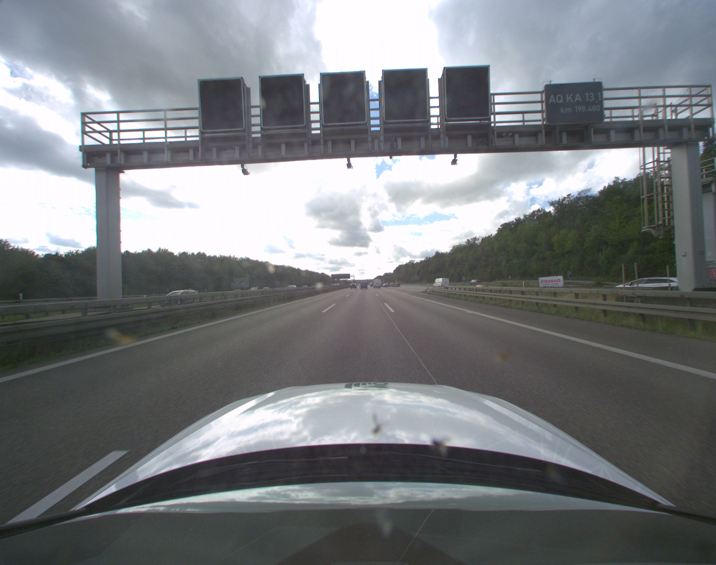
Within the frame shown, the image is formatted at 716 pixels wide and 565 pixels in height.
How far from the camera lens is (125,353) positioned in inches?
245

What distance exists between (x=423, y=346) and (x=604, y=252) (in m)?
66.0

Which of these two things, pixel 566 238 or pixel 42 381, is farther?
pixel 566 238

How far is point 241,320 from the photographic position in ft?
38.0

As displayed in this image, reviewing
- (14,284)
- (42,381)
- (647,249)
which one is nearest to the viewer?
(42,381)

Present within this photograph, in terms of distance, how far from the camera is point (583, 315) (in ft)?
34.3

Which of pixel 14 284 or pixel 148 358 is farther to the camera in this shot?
pixel 14 284

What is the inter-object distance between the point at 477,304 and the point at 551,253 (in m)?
62.1

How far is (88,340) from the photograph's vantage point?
754 centimetres

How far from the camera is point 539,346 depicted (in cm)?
620

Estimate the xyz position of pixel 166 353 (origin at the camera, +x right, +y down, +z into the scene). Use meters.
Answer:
(-4.46, 1.62, 6.06)

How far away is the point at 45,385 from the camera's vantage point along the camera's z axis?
14.1 ft

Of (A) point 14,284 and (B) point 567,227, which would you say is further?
(B) point 567,227

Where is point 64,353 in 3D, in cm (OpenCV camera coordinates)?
(-700, 168, 627)

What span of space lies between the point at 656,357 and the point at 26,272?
63265 mm

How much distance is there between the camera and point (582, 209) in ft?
237

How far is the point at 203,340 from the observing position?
24.4 feet

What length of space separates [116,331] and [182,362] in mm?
5131

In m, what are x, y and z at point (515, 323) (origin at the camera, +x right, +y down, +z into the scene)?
(5.48, 1.51, 9.60)

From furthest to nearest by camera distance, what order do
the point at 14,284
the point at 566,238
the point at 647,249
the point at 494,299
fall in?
the point at 566,238 → the point at 647,249 → the point at 14,284 → the point at 494,299

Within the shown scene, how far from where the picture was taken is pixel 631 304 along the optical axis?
869 cm

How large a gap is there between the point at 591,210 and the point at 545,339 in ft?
281

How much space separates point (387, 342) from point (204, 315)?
10354 millimetres
